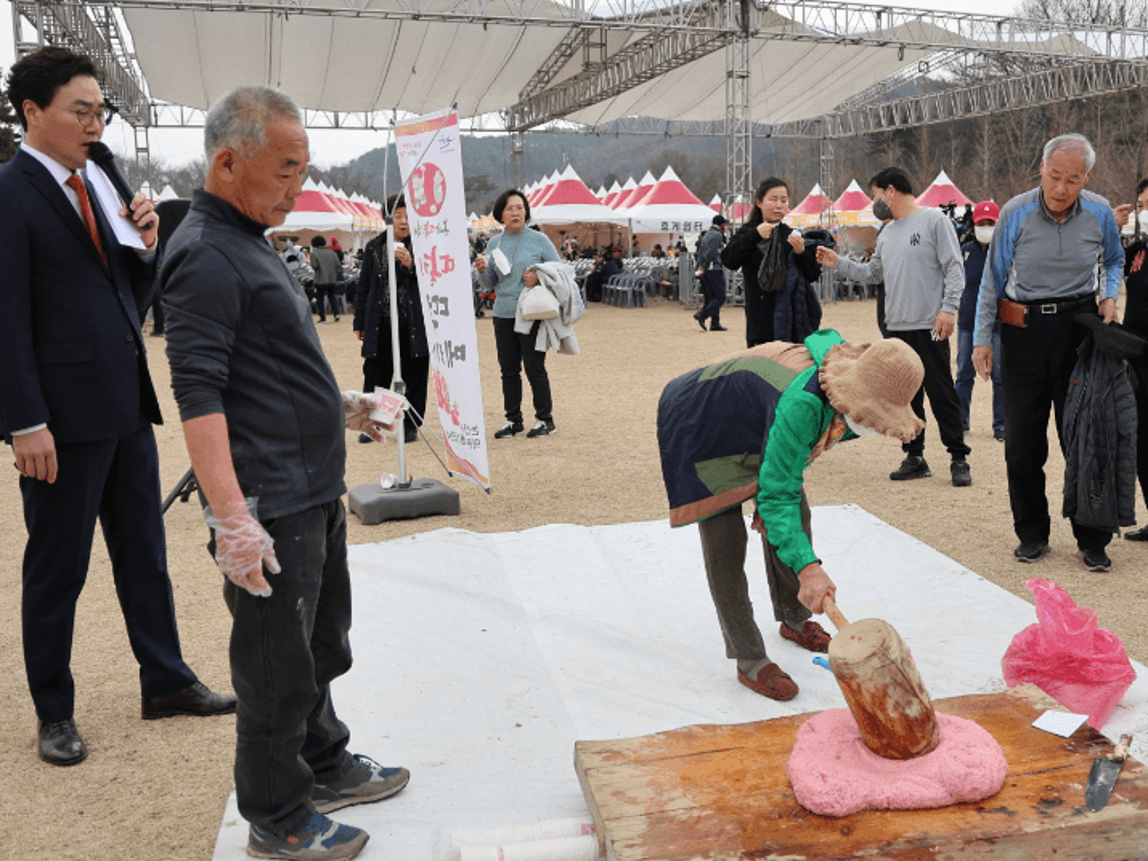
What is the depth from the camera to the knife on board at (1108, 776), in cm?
239.5
